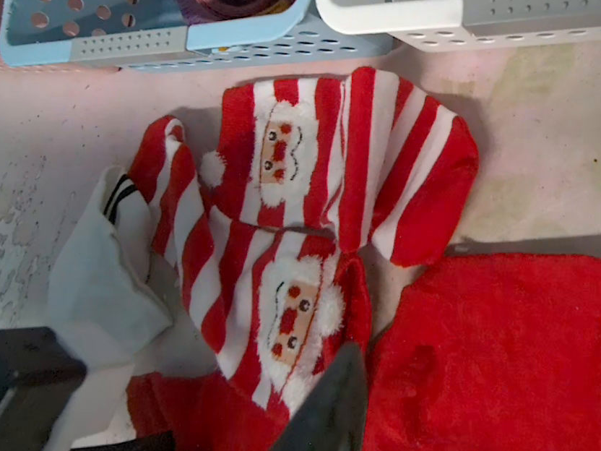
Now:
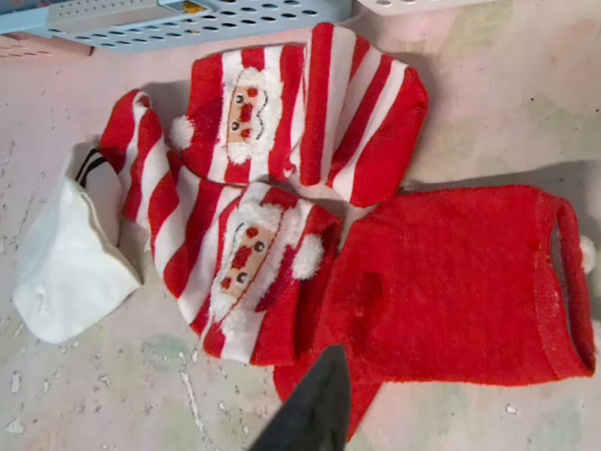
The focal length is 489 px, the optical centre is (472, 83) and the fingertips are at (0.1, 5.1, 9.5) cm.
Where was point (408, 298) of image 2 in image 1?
[464, 377]
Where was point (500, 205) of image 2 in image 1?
[567, 279]
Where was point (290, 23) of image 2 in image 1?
[326, 56]
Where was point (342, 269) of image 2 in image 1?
[393, 341]
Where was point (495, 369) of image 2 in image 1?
out of view
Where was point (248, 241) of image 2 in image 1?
[292, 301]
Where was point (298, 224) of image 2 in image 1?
[329, 271]
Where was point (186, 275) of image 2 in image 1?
[222, 324]
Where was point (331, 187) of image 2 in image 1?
[370, 241]
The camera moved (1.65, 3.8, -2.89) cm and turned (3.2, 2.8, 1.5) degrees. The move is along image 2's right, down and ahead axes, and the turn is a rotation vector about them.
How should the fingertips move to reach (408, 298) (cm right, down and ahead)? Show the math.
Match in image 1: (464, 377)
Lens distortion: small
Corrected for the turn = (464, 377) rotated by (-3.2, -2.8, -1.5) degrees = (448, 416)
Disparity in y = 416 − 298 = 118 px
Pixels from centre = 416 − 83 = 333 px
Depth = (focal length × move down − pixels from centre × move ahead) / disparity = (489 × 3.8 − 333 × (-2.89)) / 118 = (1858.2 − (-962.37)) / 118 = 2820.57 / 118 = 23.9 cm
Right of the camera ≈ -3.2 cm
Down from the camera ≈ 9.8 cm
From the fingertips = (right, down, depth) − fingertips = (-3.2, 9.8, 23.9) − (0.1, 5.1, 9.5) = (-3.3, 4.7, 14.4) cm
Between the fingers? no
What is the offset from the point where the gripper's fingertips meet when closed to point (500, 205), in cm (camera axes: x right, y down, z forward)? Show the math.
Match in image 1: (567, 279)
Lens distortion: small
Corrected for the turn = (567, 279) rotated by (-3.2, -2.8, -1.5) degrees = (550, 307)
Disparity in y = 307 − 205 = 102 px
Pixels from centre = 307 − 83 = 224 px
Depth = (focal length × move down − pixels from centre × move ahead) / disparity = (489 × 3.8 − 224 × (-2.89)) / 102 = (1858.2 − (-647.36)) / 102 = 2505.56 / 102 = 24.6 cm
Right of the camera ≈ 1.4 cm
Down from the camera ≈ 5.7 cm
From the fingertips = (right, down, depth) − fingertips = (1.4, 5.7, 24.6) − (0.1, 5.1, 9.5) = (1.3, 0.6, 15.1) cm
Between the fingers? no
